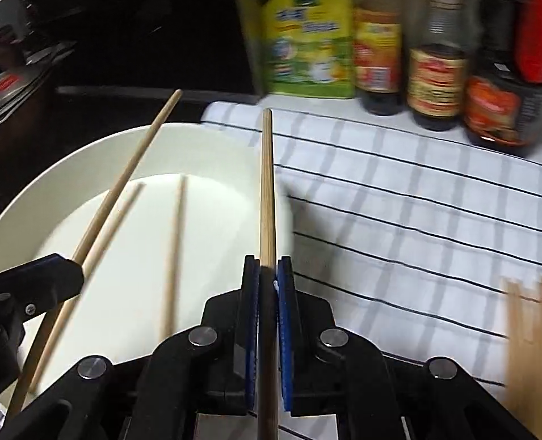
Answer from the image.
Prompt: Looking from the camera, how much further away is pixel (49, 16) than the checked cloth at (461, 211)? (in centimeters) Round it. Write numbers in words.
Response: twenty-three centimetres

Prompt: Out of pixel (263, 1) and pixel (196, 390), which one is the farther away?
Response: pixel (263, 1)

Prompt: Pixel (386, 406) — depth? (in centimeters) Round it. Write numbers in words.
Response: six centimetres

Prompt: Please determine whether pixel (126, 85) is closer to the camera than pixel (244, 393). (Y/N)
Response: N

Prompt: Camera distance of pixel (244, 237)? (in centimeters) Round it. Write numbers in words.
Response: twenty-nine centimetres

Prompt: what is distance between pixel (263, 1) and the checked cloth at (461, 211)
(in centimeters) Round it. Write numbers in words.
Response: thirty-seven centimetres

